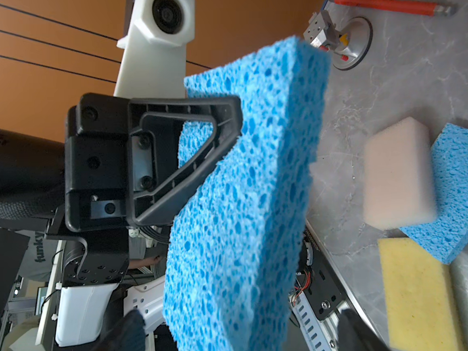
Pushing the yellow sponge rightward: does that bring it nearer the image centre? no
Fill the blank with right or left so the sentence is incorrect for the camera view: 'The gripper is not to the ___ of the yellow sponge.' left
